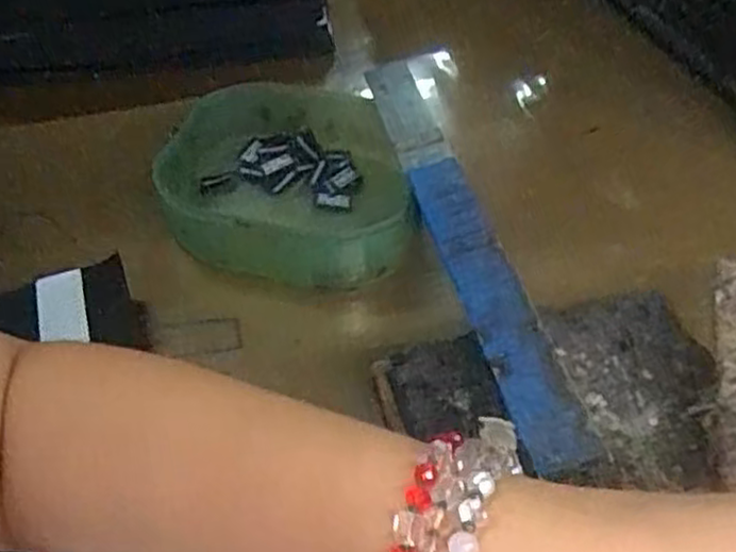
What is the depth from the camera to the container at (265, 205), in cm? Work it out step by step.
Opposite edges: (153, 185), (409, 185)
True span parallel to the image plane ≈ 16.3 cm
Span in pixels = 409 - 153 = 256 px
Focal length ≈ 770 px
Depth = focal length · true span / span in pixels = 770 · 16.3 / 256 = 49.0 cm
